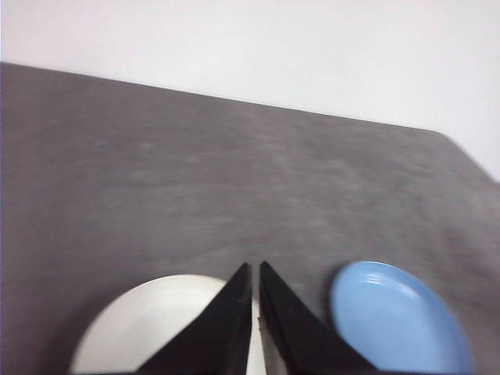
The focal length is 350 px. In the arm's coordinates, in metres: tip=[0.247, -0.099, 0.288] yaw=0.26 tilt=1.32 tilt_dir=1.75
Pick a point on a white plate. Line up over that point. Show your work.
White plate: at (157, 329)
Going straight down, the gripper lands: below the image
Offset right in the image ≈ -0.024 m
Offset up in the image ≈ 0.136 m
Image right, in the arm's axes = (cos(yaw), sin(yaw)) = (cos(0.26), sin(0.26)) = (0.966, 0.257)
Image up, in the arm's axes = (-sin(yaw), cos(yaw)) = (-0.257, 0.966)
Move = offset right * image right + offset up * image up = -0.024 * (0.966, 0.257) + 0.136 * (-0.257, 0.966) = (-0.058, 0.125) m
Target = tip + move = (0.247, -0.099) + (-0.058, 0.125) = (0.189, 0.026) m
Length of the move = sqrt((-0.058)^2 + 0.125^2) = 0.138 m
Lined up before the move (within 0.02 m)? 0.138 >= 0.02, so no
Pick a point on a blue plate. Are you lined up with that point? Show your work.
Blue plate: at (398, 320)
Going straight down, the gripper lands: below the image
Offset right in the image ≈ 0.293 m
Offset up in the image ≈ 0.211 m
Image right, in the arm's axes = (cos(yaw), sin(yaw)) = (cos(0.26), sin(0.26)) = (0.966, 0.257)
Image up, in the arm's axes = (-sin(yaw), cos(yaw)) = (-0.257, 0.966)
Move = offset right * image right + offset up * image up = 0.293 * (0.966, 0.257) + 0.211 * (-0.257, 0.966) = (0.229, 0.279) m
Target = tip + move = (0.247, -0.099) + (0.229, 0.279) = (0.476, 0.180) m
Length of the move = sqrt(0.229^2 + 0.279^2) = 0.361 m
Lined up (within 0.02 m)? 0.361 >= 0.02, so no
